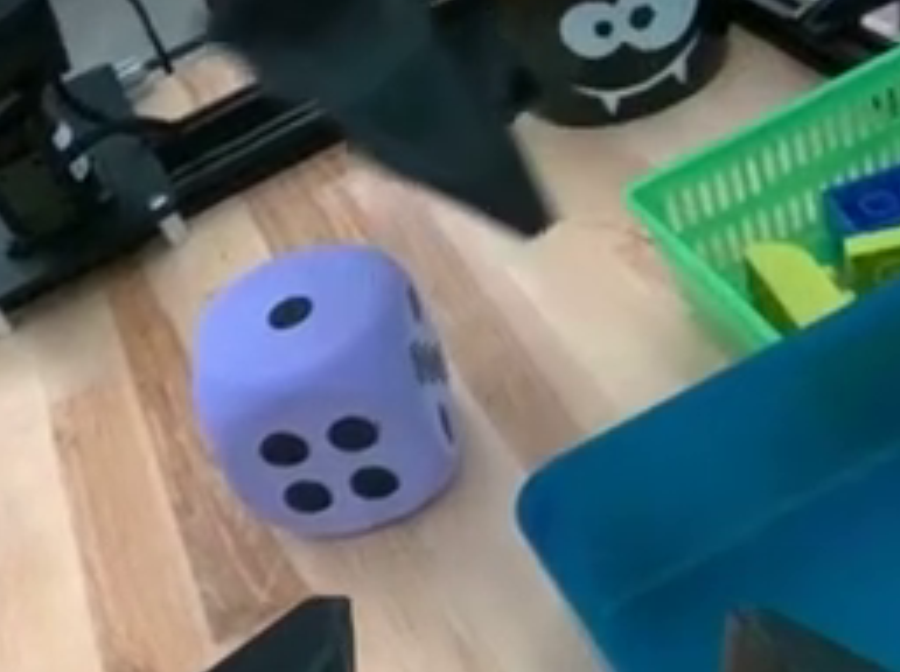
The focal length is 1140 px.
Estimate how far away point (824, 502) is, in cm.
37.6
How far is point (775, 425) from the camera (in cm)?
35.7
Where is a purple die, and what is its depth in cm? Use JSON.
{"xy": [316, 379], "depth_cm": 37.9}
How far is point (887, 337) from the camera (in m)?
0.352
